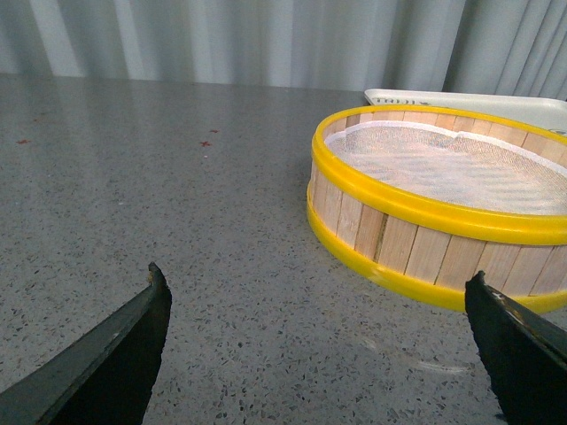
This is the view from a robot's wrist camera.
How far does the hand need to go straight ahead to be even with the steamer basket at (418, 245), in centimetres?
approximately 8.9 centimetres
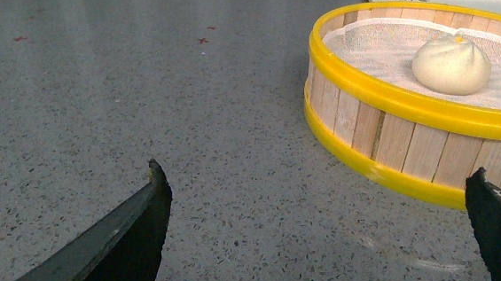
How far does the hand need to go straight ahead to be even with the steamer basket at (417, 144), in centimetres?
approximately 8.7 centimetres
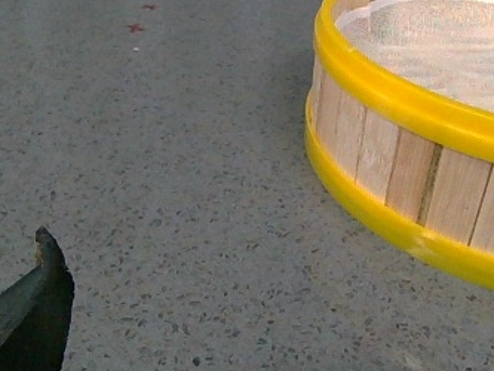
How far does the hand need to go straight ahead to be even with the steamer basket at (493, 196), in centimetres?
approximately 9.0 centimetres
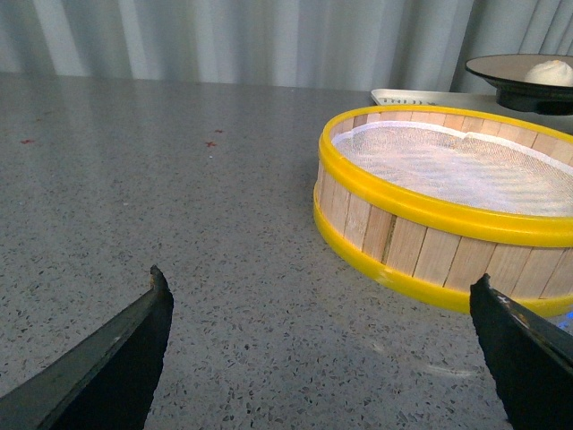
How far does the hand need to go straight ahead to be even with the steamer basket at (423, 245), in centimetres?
approximately 9.0 centimetres
